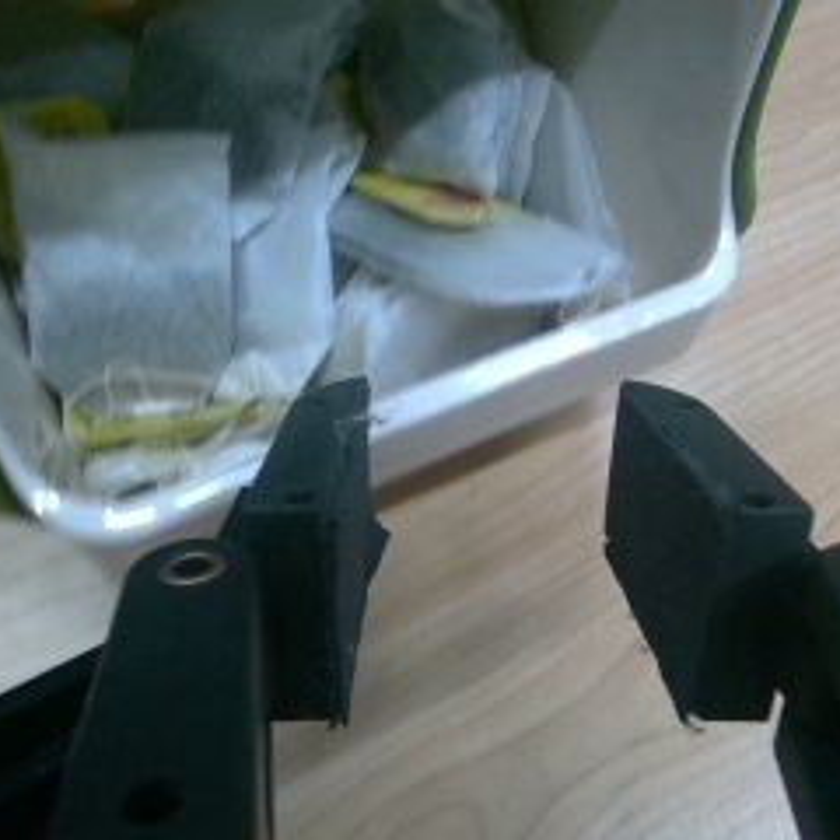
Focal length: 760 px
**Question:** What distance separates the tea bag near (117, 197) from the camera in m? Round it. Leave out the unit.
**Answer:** 0.14

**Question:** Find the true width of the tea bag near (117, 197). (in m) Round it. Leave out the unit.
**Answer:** 0.04

